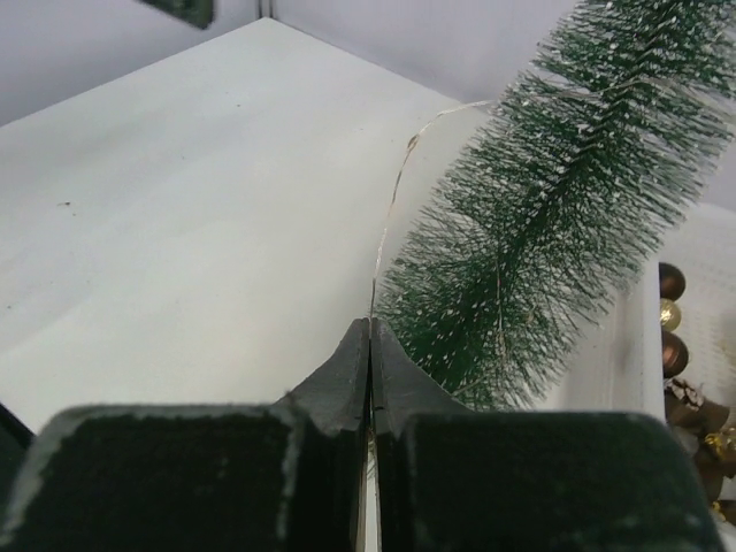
Query: What distance is the point at x=577, y=84 from the camera at? Use m.
Result: 0.187 m
Query: What's the distance from my viewpoint to the point at x=334, y=526? Use m.
Result: 0.059 m
Query: How much more depth does the point at x=300, y=64 have than the point at x=85, y=303? Use m.
Result: 0.328 m
Query: how much behind the point at x=273, y=516 is the point at x=235, y=104
Use m.
Result: 0.628 m
Query: What is the depth value of the point at x=198, y=331? Use m.
Result: 0.421 m
Query: How far apart are the point at x=300, y=64 and the point at x=85, y=303 in real space, point to point? Use m.
Result: 0.527 m
